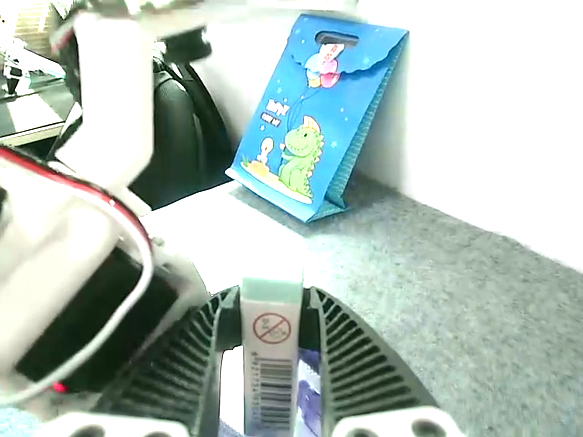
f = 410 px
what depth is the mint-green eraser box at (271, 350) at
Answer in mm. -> The mint-green eraser box at (271, 350) has a depth from the camera of 126mm.
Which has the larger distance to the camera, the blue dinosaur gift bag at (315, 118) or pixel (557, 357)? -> When the blue dinosaur gift bag at (315, 118) and pixel (557, 357) are compared by camera distance, the farther is the blue dinosaur gift bag at (315, 118).
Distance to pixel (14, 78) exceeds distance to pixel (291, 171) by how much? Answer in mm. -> The depth of pixel (14, 78) exceeds that of pixel (291, 171) by 832mm.
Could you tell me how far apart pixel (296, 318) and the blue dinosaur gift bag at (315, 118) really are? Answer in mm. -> The blue dinosaur gift bag at (315, 118) lies at a distance from pixel (296, 318) of about 422mm.
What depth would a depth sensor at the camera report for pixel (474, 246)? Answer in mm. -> From where the picture was taken, pixel (474, 246) is about 475mm away.
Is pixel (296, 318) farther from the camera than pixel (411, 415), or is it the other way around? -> Of the two, pixel (296, 318) and pixel (411, 415), the farther is pixel (296, 318).
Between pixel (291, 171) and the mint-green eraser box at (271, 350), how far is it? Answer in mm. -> The distance separating the mint-green eraser box at (271, 350) and pixel (291, 171) is roughly 420mm.
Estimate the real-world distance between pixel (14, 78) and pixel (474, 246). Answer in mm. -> The distance from pixel (14, 78) to pixel (474, 246) is 1541mm.
